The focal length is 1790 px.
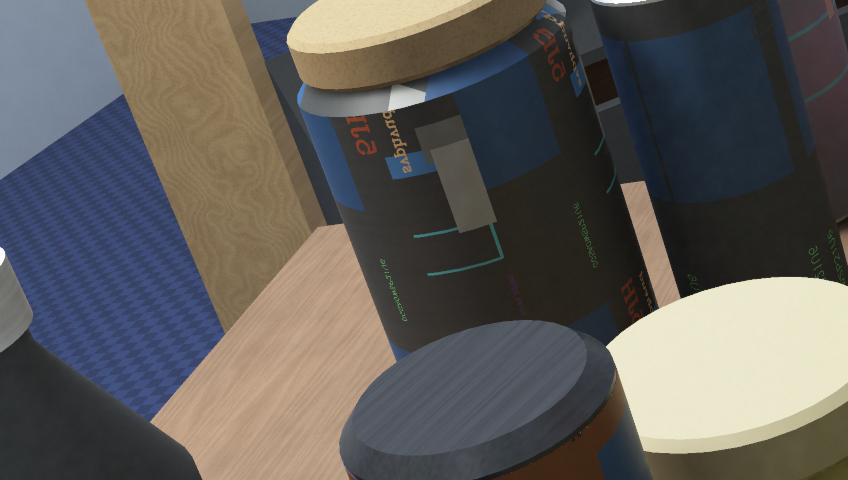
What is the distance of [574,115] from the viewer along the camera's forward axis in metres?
0.508

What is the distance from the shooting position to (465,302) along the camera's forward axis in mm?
512

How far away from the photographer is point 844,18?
129.4cm

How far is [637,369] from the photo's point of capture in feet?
1.262

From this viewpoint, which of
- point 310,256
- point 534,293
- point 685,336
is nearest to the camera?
point 685,336

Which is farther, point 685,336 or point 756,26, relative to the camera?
point 756,26

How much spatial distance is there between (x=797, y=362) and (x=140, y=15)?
225.8cm

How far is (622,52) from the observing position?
52.4cm

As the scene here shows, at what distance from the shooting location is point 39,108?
13.816 feet

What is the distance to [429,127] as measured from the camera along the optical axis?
489 mm

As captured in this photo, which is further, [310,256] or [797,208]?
[310,256]

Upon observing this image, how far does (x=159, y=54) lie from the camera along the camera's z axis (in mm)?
2566

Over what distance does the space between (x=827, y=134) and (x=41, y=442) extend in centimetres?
36.7

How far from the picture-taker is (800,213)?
537 millimetres

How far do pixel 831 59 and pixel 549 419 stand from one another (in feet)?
1.127

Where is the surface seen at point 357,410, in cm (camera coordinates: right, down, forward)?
(-1.2, 3.2, 33.2)

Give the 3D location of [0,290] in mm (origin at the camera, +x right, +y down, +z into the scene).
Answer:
(-77, 9, 326)

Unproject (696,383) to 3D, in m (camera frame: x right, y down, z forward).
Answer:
(0.056, 0.030, 0.371)

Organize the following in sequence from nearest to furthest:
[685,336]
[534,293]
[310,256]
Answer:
[685,336] < [534,293] < [310,256]

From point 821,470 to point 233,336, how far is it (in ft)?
1.321

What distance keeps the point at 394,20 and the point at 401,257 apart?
2.70 inches

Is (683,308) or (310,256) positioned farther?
(310,256)

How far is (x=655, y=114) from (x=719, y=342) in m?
0.155
